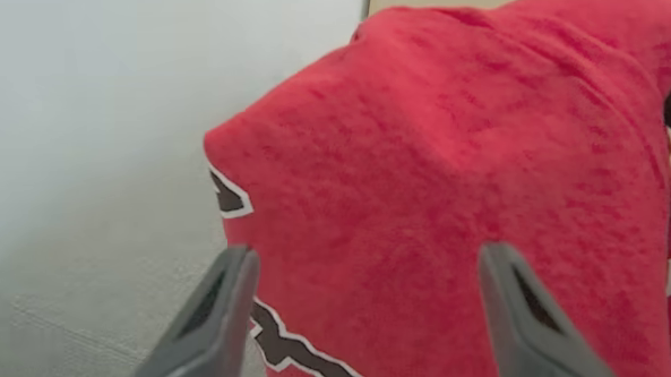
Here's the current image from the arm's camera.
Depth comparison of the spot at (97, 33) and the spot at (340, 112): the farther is the spot at (97, 33).
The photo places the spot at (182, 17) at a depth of 94.3 cm.
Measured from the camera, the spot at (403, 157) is 15.4 cm away.
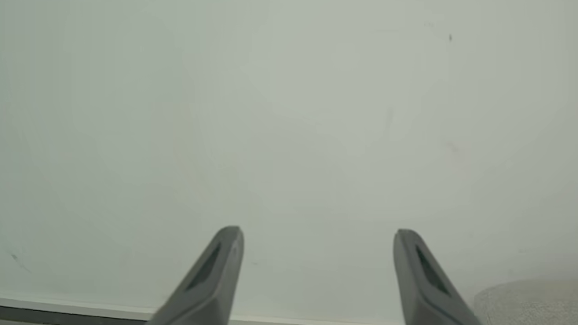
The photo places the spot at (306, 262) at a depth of 71.3 cm.
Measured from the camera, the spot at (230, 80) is 64.8 cm away.
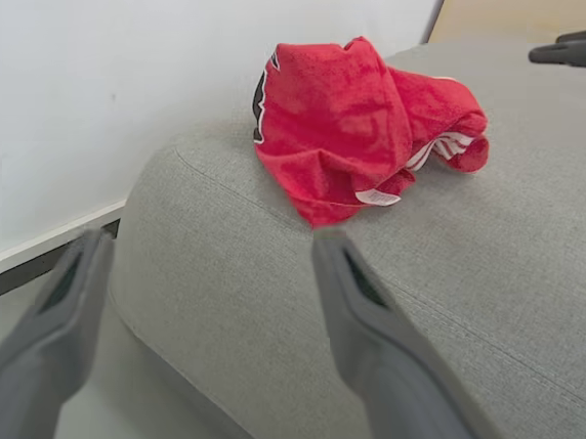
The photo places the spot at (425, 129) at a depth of 42.2 cm.
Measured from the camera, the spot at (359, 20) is 123.4 cm away.
